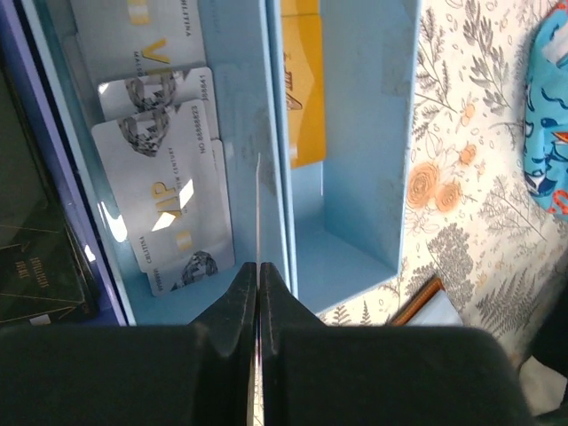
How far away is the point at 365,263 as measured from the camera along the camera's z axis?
23.3 centimetres

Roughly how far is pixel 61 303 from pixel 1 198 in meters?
0.057

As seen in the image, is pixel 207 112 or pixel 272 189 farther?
pixel 207 112

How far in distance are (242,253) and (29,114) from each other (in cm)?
12.7

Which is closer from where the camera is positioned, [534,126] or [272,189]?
[272,189]

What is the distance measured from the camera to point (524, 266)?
465mm

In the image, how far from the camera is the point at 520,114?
35.2cm

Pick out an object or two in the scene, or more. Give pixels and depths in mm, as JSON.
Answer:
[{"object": "thin plastic credit card", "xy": [257, 208], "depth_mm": 187}, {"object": "yellow card", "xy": [303, 89], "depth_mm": 226}]

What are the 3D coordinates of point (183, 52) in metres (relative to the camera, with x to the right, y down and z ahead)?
(-0.048, -0.077, 0.181)

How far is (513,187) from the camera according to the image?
38.9 centimetres

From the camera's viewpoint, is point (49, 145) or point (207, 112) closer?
point (49, 145)

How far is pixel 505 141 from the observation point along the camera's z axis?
355 millimetres

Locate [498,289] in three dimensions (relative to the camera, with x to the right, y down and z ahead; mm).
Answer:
(249, 89, 452)

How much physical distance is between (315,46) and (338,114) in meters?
0.040

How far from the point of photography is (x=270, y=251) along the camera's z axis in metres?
0.187

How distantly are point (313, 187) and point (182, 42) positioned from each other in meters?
0.123

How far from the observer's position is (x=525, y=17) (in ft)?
1.014

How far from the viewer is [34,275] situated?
16.8 cm
